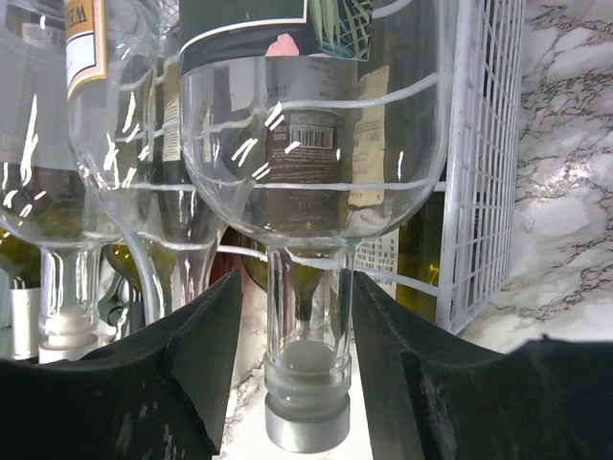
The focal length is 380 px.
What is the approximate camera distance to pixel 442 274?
0.386ft

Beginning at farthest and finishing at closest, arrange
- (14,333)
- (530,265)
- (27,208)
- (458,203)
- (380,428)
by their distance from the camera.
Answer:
(14,333) → (530,265) → (27,208) → (458,203) → (380,428)

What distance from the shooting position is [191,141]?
109mm

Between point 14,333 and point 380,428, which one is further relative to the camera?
point 14,333

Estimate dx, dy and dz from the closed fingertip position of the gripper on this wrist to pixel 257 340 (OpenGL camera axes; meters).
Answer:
(-0.045, -0.084, -0.212)

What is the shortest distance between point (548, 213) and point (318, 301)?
179 millimetres

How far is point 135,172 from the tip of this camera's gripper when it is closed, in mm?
89

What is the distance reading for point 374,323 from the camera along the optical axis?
9.4 cm

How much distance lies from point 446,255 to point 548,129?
6.41 inches

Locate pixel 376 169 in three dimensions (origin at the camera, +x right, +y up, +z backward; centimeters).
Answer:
(1.7, 1.6, -9.8)

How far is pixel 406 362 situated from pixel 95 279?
0.779 ft

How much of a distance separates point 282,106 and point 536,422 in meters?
0.08

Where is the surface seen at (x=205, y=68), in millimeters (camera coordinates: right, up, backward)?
(-27, 43, -98)

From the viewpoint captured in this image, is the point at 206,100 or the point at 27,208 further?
the point at 27,208

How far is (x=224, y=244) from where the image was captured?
0.777 feet

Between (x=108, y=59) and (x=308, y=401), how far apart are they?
150 millimetres

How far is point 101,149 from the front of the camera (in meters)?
0.16

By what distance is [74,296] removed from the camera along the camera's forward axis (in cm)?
23.3

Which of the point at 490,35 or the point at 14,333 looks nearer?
the point at 490,35

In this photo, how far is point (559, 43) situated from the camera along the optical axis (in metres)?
0.22

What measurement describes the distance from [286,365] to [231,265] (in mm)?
198

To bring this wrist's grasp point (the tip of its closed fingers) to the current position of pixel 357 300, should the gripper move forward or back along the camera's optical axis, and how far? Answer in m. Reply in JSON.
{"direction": "back", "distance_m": 0.028}

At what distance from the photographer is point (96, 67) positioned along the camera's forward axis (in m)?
0.15

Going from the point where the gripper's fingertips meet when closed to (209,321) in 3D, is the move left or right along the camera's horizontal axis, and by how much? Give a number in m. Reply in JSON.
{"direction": "left", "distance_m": 0.022}

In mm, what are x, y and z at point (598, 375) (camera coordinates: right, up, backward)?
(25, -12, -32)

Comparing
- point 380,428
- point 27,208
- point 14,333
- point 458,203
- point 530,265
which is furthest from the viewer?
point 14,333

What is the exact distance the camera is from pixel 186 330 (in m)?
0.09
